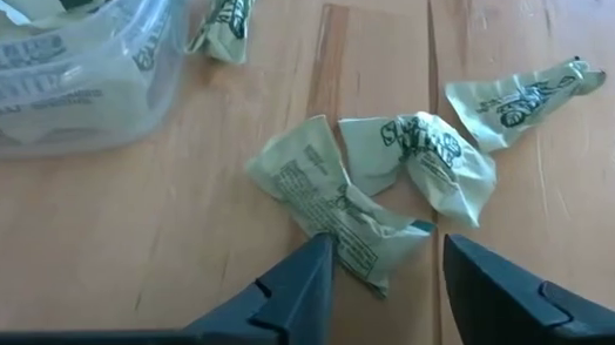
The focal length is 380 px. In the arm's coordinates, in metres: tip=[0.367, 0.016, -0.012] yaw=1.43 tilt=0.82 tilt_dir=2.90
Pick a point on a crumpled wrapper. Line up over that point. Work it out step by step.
Crumpled wrapper: at (362, 209)
Where the gripper would land: (396, 255)
Gap right in the picture ≈ -0.010 m
Gap up in the picture ≈ 0.012 m
Picture right, in the arm's axes = (cos(yaw), sin(yaw)) = (cos(1.43), sin(1.43)) = (0.140, 0.990)
Picture up, in the arm's axes = (-sin(yaw), cos(yaw)) = (-0.990, 0.140)
Move = gap right × picture right + gap up × picture up = -0.010 × (0.140, 0.990) + 0.012 × (-0.990, 0.140) = (-0.013, -0.008) m
Goal = tip + move = (0.367, 0.016) + (-0.013, -0.008) = (0.354, 0.008) m
Length of the move = √((-0.013)² + (-0.008)²) = 0.015 m
Lined up to begin with (within 0.02 m)? 0.015 < 0.02, so yes
